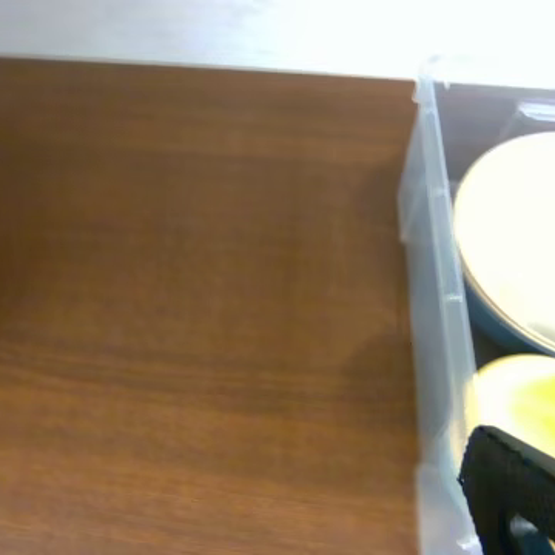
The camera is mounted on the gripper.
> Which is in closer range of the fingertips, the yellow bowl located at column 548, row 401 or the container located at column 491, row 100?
The yellow bowl.
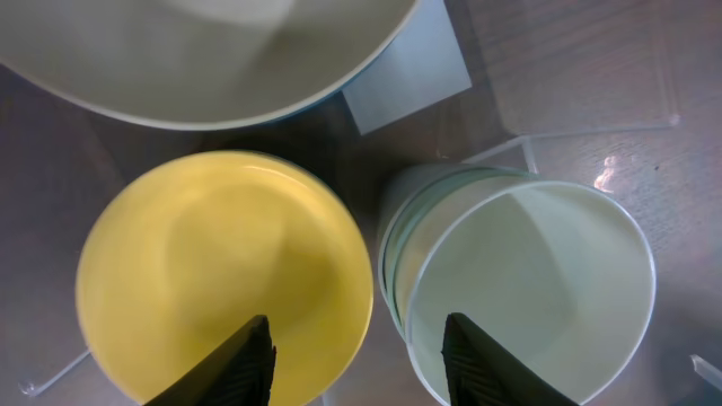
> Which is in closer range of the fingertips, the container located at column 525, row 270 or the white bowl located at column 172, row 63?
The container.
